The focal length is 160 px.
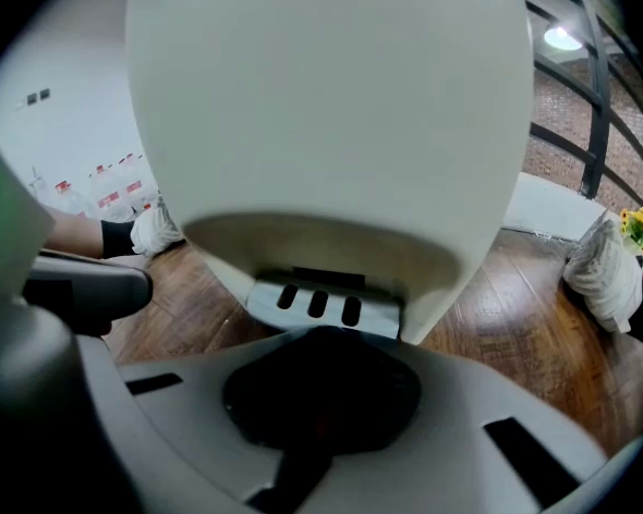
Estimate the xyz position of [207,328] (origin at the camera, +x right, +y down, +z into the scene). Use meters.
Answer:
(-0.108, 0.069, 0.134)

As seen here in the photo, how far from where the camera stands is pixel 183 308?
15.3 centimetres

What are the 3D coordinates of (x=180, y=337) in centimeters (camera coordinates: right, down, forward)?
(-13.7, 8.0, 12.5)

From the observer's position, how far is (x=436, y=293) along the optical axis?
0.208ft

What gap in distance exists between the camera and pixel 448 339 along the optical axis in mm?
100

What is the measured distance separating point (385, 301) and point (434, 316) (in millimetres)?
45

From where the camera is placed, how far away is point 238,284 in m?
0.131

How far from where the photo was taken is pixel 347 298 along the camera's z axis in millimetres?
122

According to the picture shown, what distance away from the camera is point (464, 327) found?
4.06 inches

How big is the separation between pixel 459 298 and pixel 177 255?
0.417 metres

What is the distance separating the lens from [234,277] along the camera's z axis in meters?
0.126

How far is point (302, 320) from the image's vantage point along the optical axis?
4.61 inches

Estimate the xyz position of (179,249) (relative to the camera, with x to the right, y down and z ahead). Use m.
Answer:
(-0.279, -0.011, 0.267)

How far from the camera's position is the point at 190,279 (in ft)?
0.634

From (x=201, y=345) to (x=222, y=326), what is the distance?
27 mm

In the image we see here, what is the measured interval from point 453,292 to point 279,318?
0.371ft
